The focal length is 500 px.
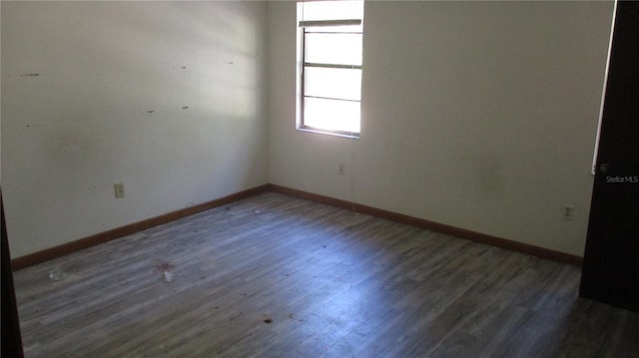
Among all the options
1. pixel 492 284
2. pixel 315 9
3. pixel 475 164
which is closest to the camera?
pixel 492 284

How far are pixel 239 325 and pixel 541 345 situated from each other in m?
1.68

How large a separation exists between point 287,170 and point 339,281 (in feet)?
7.45

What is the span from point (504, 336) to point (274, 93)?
3.54 m

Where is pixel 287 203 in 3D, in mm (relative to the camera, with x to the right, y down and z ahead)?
(-340, 261, 5203)

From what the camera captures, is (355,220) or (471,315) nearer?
(471,315)

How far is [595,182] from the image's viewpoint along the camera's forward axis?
309 centimetres

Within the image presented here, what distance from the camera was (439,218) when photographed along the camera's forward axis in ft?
14.5

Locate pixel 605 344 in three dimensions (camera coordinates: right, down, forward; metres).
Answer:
(1.57, 0.91, 2.73)

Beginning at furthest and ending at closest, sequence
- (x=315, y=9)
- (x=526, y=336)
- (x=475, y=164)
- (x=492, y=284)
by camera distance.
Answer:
(x=315, y=9), (x=475, y=164), (x=492, y=284), (x=526, y=336)

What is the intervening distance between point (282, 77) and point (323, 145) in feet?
2.88

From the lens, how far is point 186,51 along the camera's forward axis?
14.6 ft

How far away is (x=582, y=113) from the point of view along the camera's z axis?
140 inches

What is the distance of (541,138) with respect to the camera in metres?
3.77

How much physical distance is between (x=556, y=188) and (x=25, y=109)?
3.90 meters

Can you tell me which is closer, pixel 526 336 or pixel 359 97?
pixel 526 336

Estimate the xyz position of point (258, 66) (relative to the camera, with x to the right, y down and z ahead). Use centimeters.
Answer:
(-65, -120, 527)

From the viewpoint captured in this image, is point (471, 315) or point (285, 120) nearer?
point (471, 315)

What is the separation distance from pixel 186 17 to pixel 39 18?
1.27 m

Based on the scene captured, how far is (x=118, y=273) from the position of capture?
352 centimetres

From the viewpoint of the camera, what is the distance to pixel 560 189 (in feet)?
12.3

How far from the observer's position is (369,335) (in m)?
2.77

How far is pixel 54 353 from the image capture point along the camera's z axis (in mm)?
2580
